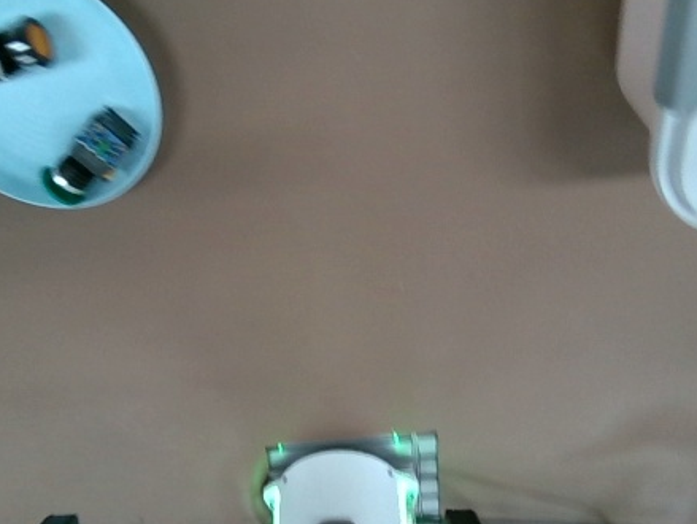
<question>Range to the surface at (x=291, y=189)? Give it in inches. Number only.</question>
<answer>20.3</answer>
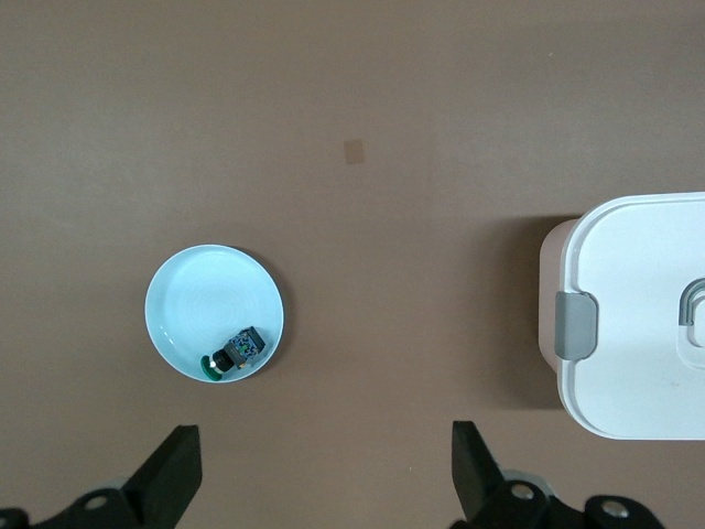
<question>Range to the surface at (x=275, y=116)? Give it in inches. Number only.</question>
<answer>21.3</answer>
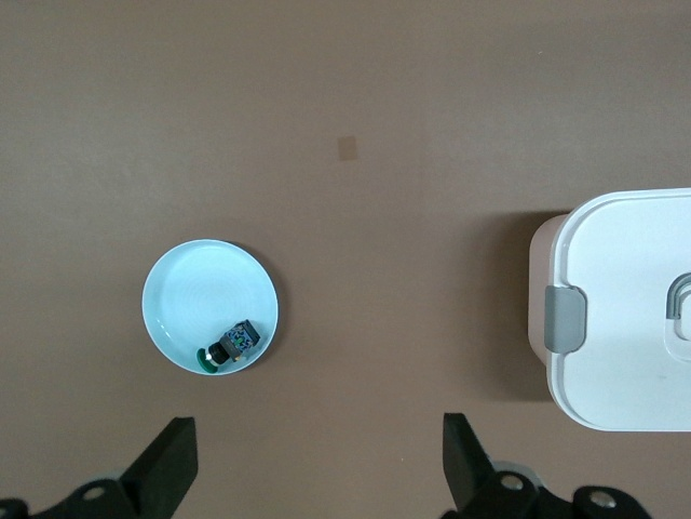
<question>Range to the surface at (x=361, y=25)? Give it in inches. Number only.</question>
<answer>20.6</answer>
